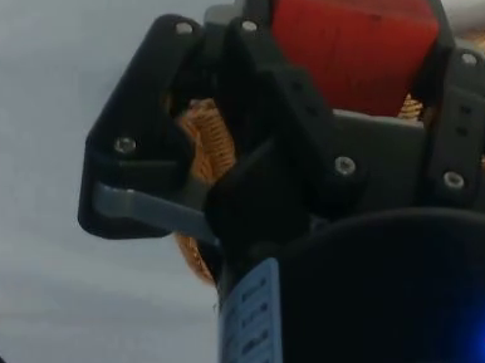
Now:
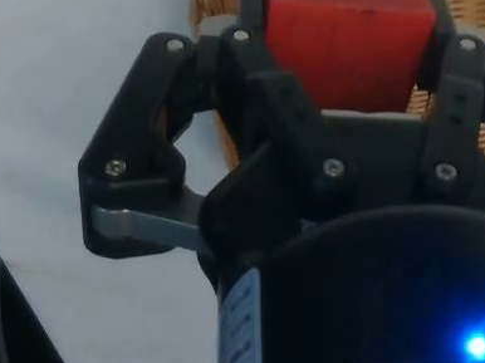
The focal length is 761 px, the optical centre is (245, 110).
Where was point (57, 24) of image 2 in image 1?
[15, 145]
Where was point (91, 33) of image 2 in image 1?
[48, 150]
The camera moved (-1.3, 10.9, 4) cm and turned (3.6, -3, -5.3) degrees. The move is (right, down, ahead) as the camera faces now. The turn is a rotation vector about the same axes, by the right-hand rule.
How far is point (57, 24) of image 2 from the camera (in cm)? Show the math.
Same point in image 1: (15, 145)
Lens distortion: small
Without the rotation = (15, 145) rotated by (-3.6, 3, 5.3) degrees = (53, 173)
Parallax in y = 173 - 24 = 149 px
Pixels from centre = 173 - 110 = 63 px
Depth = (focal length × move down - pixels from centre × move ahead) / parallax = (761 × 10.9 - 63 × 4) / 149 = (8294.9 - 252) / 149 = 8042.9 / 149 = 54.0 cm
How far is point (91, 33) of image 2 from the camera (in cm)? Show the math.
Same point in image 1: (48, 150)
Lens distortion: small
Without the rotation = (48, 150) rotated by (-3.6, 3, 5.3) degrees = (84, 181)
Parallax in y = 181 - 33 = 148 px
Pixels from centre = 181 - 110 = 71 px
Depth = (focal length × move down - pixels from centre × move ahead) / parallax = (761 × 10.9 - 71 × 4) / 148 = (8294.9 - 284) / 148 = 8010.9 / 148 = 54.1 cm
